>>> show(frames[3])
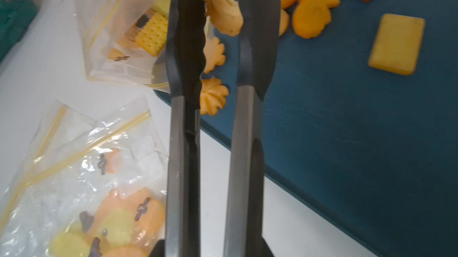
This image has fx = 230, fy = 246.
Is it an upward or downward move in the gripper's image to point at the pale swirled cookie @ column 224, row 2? up
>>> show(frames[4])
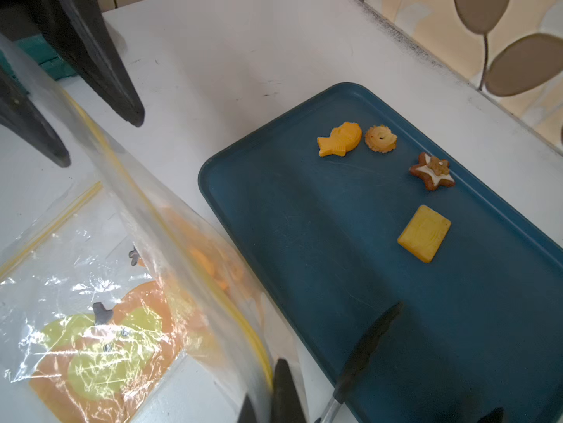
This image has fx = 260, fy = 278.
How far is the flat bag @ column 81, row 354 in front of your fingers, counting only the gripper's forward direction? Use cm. 10.1 cm
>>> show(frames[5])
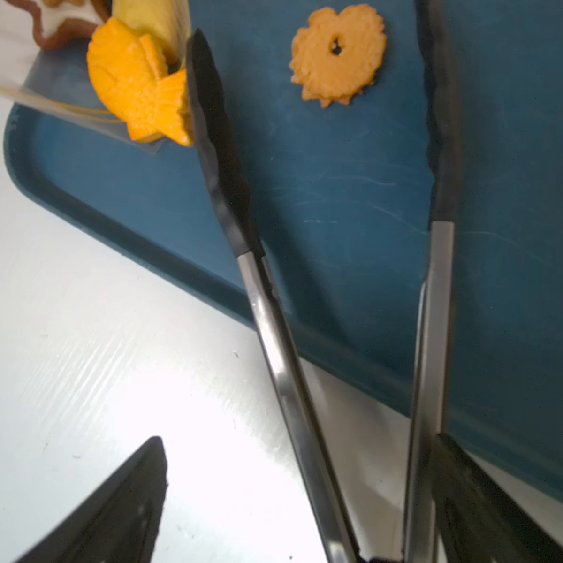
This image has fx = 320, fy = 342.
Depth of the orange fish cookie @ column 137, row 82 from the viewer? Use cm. 14.2 cm
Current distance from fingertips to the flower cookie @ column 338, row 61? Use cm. 14.7 cm
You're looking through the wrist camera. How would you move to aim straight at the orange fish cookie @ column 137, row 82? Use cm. left: 7.1 cm; up: 9.7 cm
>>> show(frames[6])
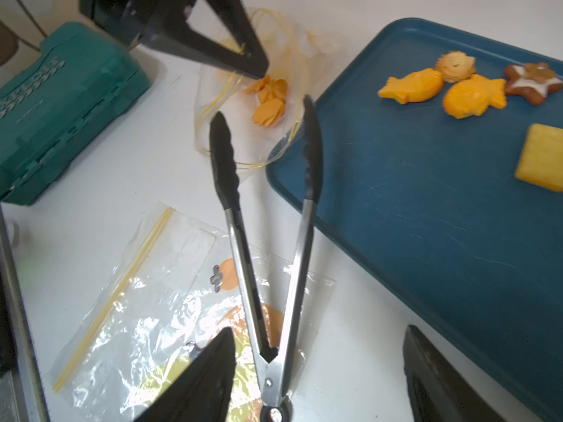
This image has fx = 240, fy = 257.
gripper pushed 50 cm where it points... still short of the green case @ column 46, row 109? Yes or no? no
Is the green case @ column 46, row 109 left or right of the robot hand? left
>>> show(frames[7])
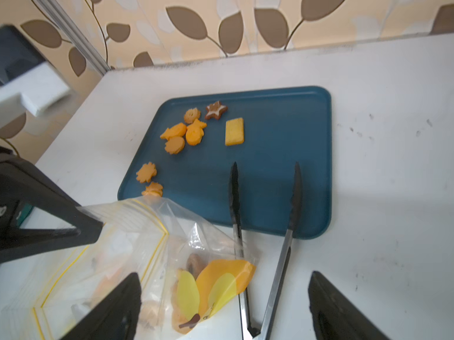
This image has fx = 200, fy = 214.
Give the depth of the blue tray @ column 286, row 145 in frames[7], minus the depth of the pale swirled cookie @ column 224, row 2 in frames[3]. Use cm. 22.5 cm
